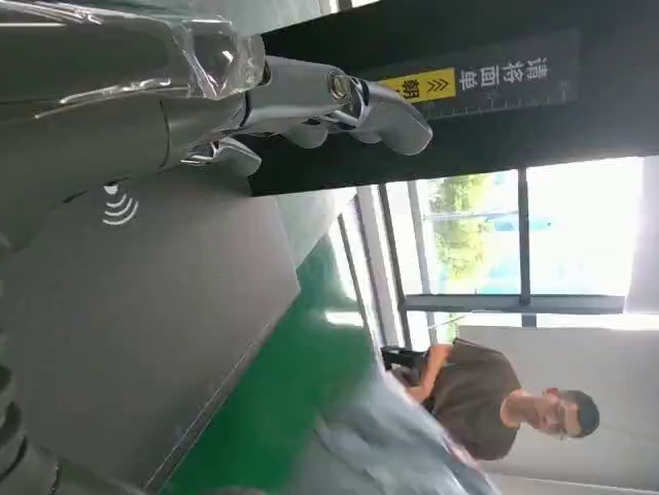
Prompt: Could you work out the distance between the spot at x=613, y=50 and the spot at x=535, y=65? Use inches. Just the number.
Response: 2.0

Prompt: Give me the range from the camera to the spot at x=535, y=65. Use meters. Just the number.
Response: 0.338

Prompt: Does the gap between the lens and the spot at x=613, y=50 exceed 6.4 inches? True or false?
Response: True.

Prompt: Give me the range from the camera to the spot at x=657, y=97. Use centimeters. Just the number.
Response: 32.2

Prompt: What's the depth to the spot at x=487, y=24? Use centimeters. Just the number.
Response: 33.8

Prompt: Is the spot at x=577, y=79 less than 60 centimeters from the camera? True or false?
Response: True.

